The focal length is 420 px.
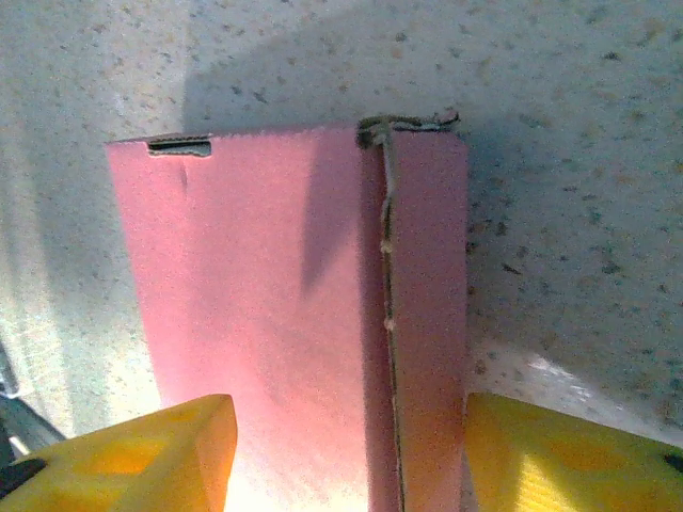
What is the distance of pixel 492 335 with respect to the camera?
0.359ft

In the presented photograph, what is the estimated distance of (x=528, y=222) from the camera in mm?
96

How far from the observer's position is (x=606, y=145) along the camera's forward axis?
0.083 metres

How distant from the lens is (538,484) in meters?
0.060

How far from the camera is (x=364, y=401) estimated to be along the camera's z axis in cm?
8.8

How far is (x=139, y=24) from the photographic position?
0.163m

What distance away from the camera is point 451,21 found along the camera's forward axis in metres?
0.095

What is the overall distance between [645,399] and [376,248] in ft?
0.232

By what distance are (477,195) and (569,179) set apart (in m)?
0.020

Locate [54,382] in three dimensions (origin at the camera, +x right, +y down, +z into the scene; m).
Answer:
(-0.267, 0.113, 0.383)

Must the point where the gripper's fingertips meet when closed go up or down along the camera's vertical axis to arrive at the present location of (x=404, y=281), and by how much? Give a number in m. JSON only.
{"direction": "up", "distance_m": 0.031}

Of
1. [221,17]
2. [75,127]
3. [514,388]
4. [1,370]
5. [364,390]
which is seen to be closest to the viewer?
[364,390]

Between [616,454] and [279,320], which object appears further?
[279,320]

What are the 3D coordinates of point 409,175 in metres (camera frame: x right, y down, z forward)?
(0.012, -0.016, 0.078)

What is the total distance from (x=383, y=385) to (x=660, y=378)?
0.196 feet

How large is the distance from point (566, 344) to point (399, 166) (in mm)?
61

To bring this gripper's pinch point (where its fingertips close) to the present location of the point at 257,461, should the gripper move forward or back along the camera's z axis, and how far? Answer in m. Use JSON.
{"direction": "forward", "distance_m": 0.042}

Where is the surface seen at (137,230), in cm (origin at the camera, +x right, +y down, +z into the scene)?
(-7.4, -1.1, 14.9)

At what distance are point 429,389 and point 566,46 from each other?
0.078 m

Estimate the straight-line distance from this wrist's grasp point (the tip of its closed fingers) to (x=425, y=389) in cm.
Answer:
1.8

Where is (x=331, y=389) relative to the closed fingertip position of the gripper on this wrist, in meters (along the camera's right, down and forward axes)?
(-0.004, -0.005, 0.003)

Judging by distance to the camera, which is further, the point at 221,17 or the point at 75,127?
the point at 75,127

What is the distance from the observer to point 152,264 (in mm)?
148

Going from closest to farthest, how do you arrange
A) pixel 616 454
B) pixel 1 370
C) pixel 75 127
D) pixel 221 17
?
pixel 616 454, pixel 221 17, pixel 75 127, pixel 1 370

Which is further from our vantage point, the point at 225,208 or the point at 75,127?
the point at 75,127

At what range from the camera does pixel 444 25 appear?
0.096 m

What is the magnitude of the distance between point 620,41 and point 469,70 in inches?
1.15
